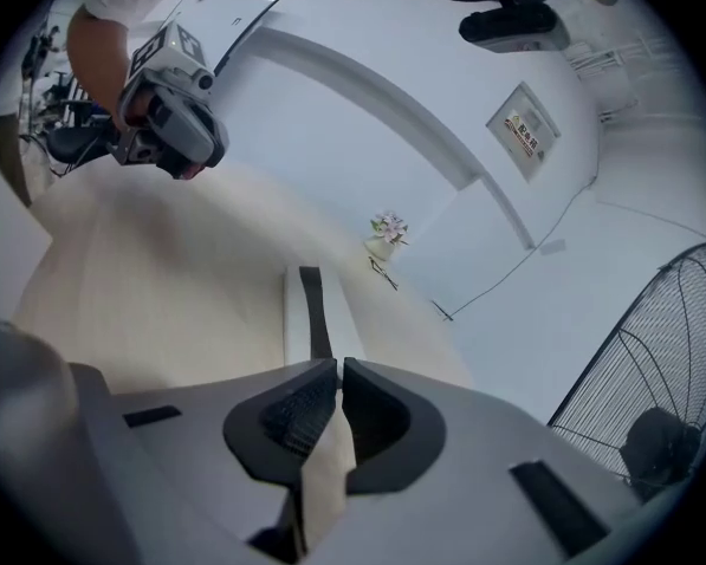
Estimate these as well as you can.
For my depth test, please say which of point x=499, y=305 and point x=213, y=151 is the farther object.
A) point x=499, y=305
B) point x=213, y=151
A
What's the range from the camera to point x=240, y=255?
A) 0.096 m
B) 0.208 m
B
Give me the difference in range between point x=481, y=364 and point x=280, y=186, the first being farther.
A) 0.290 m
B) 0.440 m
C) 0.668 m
B
